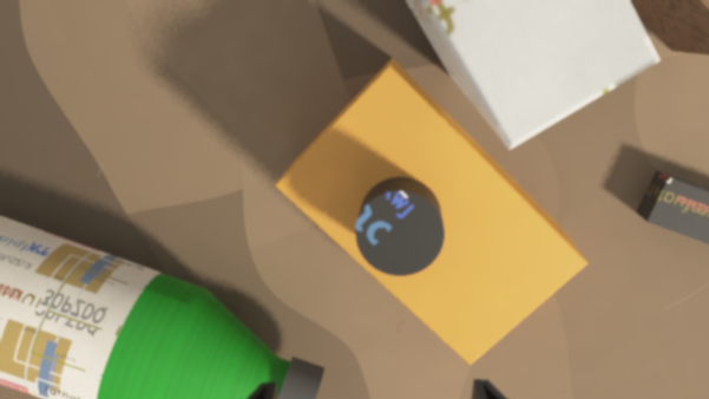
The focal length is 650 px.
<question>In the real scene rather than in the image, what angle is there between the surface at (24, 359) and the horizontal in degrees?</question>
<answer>2°</answer>
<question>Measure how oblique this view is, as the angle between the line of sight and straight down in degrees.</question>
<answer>16°</answer>
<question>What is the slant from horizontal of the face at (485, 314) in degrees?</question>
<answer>0°</answer>
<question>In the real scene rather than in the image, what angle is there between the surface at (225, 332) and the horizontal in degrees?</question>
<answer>77°</answer>
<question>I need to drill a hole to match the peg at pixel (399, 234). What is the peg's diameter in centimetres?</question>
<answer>2.7 cm</answer>
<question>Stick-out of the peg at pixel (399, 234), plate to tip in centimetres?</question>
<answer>1.9 cm</answer>
